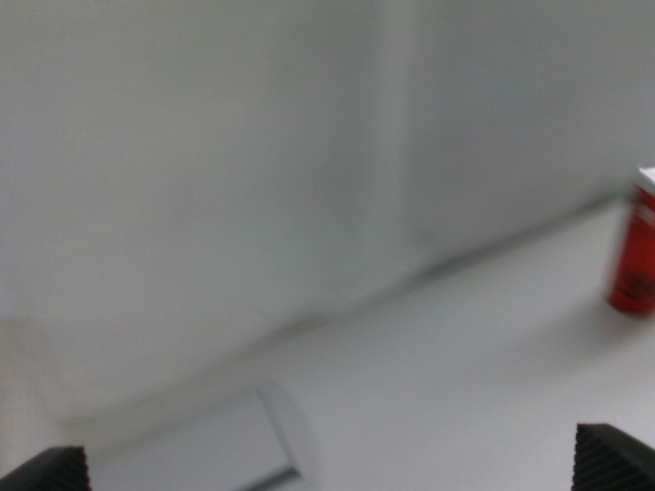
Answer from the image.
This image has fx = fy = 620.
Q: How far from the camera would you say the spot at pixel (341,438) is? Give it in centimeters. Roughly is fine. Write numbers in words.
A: fifty centimetres
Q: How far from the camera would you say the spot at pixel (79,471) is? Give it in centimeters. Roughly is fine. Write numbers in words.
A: eleven centimetres
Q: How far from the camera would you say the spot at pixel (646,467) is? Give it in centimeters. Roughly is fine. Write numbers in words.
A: nine centimetres
